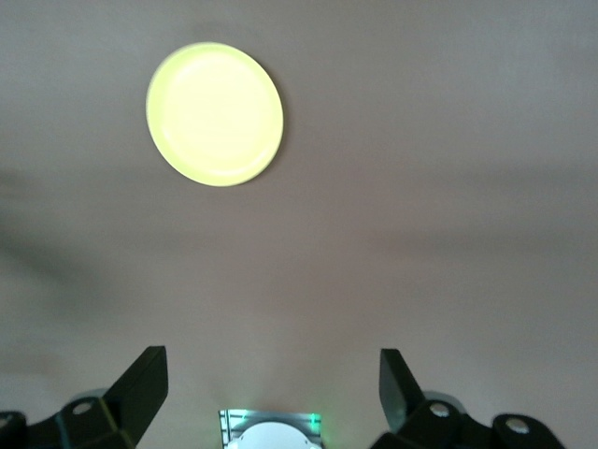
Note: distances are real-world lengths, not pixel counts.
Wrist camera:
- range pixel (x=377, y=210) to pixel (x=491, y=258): 0.192 m
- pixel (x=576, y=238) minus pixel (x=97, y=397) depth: 0.417 m
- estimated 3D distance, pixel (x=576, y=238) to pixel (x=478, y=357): 0.247 m
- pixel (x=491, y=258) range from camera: 0.550 m
